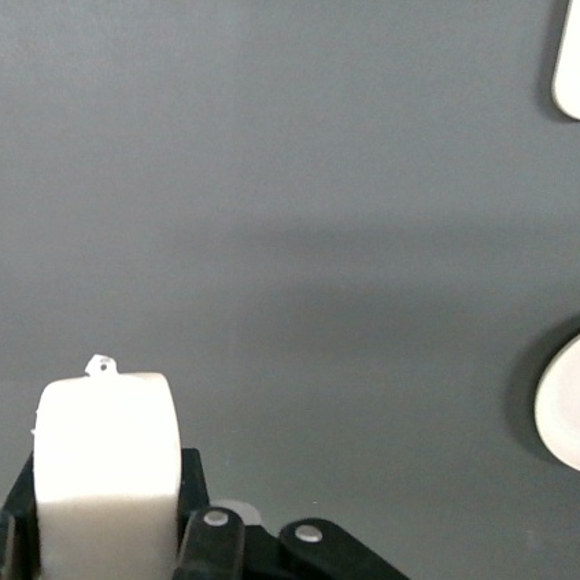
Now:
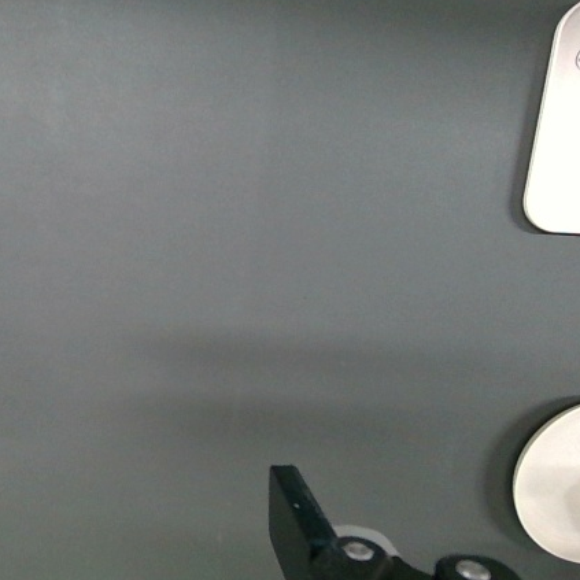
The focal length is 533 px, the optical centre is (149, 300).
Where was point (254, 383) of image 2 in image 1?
[249, 312]
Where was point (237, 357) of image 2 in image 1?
[229, 287]
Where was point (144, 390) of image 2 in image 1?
[137, 326]
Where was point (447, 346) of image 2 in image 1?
[460, 259]
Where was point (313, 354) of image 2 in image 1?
[309, 278]
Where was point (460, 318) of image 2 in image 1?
[474, 228]
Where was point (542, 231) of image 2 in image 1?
[575, 119]
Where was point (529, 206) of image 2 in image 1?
[560, 92]
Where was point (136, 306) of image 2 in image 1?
[118, 242]
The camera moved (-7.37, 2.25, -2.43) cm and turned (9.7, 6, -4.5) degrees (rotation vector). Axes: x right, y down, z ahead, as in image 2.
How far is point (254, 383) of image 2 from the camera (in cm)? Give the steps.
Same point in image 1: (249, 312)
Lens distortion: small
Without the rotation = (249, 312) rotated by (-9.7, -6, 4.5) degrees = (189, 408)
Shift in x = 189 − 254 = -65 px
Pixels from centre = 189 − 149 = 40 px
Depth = (focal length × move right − pixels from centre × move ahead) ÷ shift = (533 × (-7.37) − 40 × (-2.43)) ÷ (-65) = (-3928.21 − (-97.2)) ÷ (-65) = -3831.01 ÷ (-65) = 58.9 cm
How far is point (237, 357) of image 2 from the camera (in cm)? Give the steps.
Same point in image 1: (229, 287)
Lens distortion: small
Without the rotation = (229, 287) rotated by (-9.7, -6, 4.5) degrees = (170, 382)
Shift in x = 170 − 237 = -67 px
Pixels from centre = 170 − 149 = 21 px
Depth = (focal length × move right − pixels from centre × move ahead) ÷ shift = (533 × (-7.37) − 21 × (-2.43)) ÷ (-67) = (-3928.21 − (-51.03)) ÷ (-67) = -3877.18 ÷ (-67) = 57.9 cm
